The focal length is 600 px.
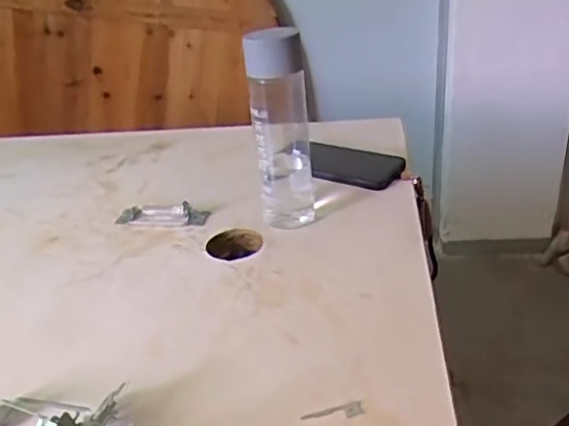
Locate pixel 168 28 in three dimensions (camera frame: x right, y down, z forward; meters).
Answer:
(-0.287, -0.456, 1.474)

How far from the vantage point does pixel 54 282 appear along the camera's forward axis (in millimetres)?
585

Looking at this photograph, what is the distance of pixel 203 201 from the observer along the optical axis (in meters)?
0.69

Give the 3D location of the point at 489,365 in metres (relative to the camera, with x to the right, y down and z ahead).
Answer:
(0.492, 0.366, 1.434)

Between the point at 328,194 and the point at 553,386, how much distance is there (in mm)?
976

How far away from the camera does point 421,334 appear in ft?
1.50

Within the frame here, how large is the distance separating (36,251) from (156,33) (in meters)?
0.97

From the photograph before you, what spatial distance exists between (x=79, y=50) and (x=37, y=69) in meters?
0.11

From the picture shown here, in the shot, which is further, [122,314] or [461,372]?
[461,372]

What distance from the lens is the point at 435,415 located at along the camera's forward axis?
0.39m

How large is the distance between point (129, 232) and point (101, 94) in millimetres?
978

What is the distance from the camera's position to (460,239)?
170.9 cm

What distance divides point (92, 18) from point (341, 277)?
3.751 feet

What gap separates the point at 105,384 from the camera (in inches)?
18.26

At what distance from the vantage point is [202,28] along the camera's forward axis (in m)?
1.46

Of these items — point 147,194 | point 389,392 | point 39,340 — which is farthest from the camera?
point 147,194

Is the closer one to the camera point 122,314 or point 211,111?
point 122,314

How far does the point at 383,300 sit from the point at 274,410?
142 millimetres

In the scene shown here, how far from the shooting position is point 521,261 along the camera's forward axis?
168.6 centimetres

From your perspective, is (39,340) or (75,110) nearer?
(39,340)

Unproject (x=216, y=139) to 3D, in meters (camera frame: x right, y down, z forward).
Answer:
(-0.097, -0.105, 0.849)

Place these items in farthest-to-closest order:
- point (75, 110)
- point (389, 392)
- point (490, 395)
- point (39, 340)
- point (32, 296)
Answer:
point (75, 110), point (490, 395), point (32, 296), point (39, 340), point (389, 392)

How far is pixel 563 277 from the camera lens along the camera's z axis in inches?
63.90
